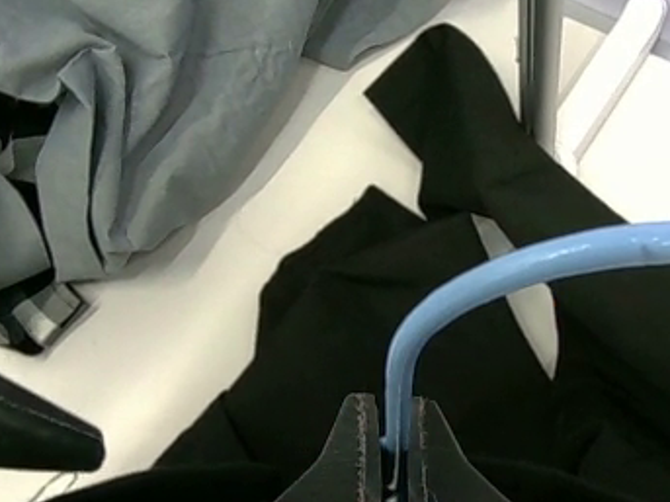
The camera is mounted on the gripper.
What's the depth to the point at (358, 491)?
approximately 9 centimeters
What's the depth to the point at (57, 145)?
approximately 53 centimeters
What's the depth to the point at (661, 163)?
approximately 55 centimeters
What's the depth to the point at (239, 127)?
approximately 57 centimeters
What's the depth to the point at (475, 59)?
approximately 52 centimeters
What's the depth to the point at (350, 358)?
approximately 50 centimeters
